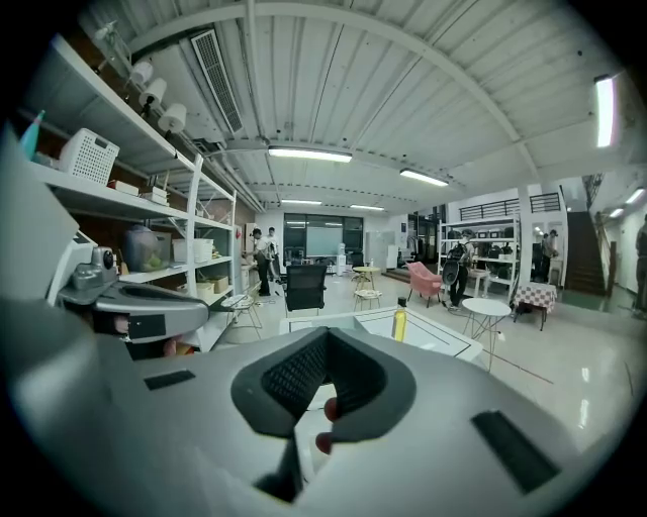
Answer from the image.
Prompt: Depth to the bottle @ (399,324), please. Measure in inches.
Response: roughly 21.2 inches

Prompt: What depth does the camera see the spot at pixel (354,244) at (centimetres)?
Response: roughly 502.8 centimetres

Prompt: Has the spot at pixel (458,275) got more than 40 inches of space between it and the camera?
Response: yes

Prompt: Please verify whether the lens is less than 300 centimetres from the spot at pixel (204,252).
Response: yes

